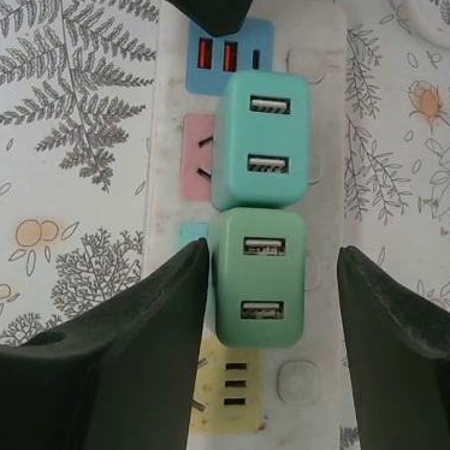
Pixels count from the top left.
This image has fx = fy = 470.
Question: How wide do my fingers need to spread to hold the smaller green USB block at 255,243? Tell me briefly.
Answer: roughly 2.6 cm

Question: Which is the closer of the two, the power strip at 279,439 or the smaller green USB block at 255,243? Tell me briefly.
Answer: Going with the smaller green USB block.

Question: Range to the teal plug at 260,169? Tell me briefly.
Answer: Roughly 13.9 cm from the viewpoint.

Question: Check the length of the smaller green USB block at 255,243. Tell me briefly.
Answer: About 3.9 cm.

